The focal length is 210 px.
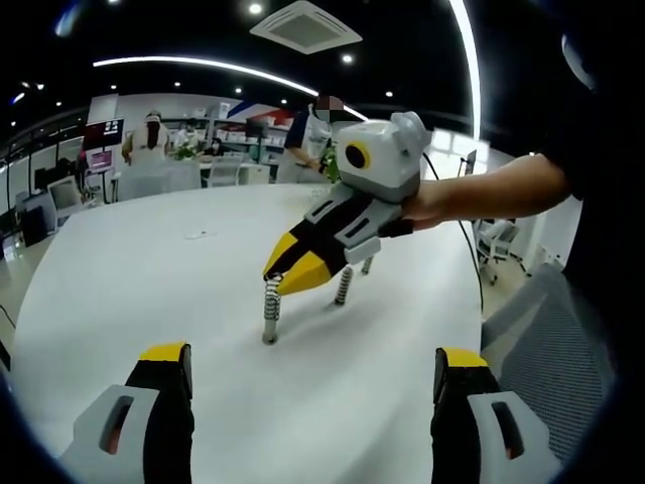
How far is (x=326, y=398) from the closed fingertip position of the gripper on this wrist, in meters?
0.089

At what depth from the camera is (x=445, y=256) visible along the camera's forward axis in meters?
0.559

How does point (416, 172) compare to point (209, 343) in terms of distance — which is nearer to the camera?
point (416, 172)

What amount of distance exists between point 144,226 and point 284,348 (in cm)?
51.2

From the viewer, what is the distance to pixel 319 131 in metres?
1.240

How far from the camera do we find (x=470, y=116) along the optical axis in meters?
2.948

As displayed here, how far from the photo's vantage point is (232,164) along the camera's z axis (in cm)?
257.3

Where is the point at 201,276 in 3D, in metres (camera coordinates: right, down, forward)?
(-0.185, 0.043, 0.299)

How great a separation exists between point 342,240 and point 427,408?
19.1 cm

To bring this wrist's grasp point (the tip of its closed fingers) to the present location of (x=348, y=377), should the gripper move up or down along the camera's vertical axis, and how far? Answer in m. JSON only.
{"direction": "down", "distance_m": 0.070}

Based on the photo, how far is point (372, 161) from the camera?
16.2 cm

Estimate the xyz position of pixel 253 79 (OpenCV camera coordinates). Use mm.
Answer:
(-1563, -4090, 3735)

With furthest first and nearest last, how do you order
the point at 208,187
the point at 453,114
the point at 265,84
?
the point at 265,84
the point at 453,114
the point at 208,187

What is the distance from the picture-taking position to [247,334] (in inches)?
8.62

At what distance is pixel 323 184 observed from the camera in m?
1.480

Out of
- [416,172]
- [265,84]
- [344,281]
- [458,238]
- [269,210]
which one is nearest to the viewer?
[416,172]

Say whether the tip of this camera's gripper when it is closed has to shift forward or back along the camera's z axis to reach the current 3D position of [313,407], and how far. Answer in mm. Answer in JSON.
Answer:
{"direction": "forward", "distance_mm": 34}

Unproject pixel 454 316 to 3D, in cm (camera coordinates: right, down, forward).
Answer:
(22.9, 11.2, 29.6)

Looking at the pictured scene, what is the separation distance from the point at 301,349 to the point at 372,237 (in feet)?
0.458

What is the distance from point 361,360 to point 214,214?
57.2cm

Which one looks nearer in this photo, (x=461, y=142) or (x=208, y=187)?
(x=208, y=187)

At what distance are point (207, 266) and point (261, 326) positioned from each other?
0.545 feet

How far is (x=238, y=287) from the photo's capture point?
29.5cm

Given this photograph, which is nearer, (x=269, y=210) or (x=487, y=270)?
(x=269, y=210)

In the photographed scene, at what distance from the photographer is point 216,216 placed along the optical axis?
0.577m

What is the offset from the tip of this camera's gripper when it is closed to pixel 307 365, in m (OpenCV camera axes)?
(-0.014, 0.059, 0.079)

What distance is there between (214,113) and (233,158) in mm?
2565
